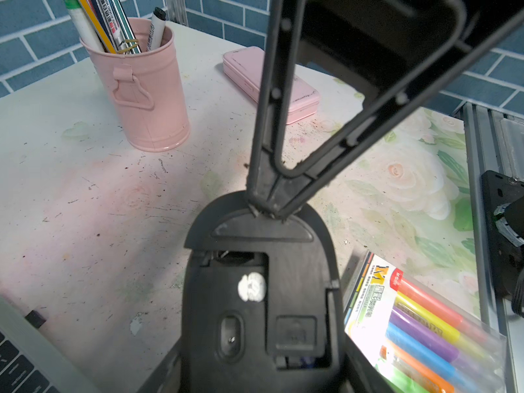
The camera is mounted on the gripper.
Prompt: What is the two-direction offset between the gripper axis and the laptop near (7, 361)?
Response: left 20.1 cm; down 8.7 cm

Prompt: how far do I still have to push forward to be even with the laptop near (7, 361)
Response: about 4.1 cm

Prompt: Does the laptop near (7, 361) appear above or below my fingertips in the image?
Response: below

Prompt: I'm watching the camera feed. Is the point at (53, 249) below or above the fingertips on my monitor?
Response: above

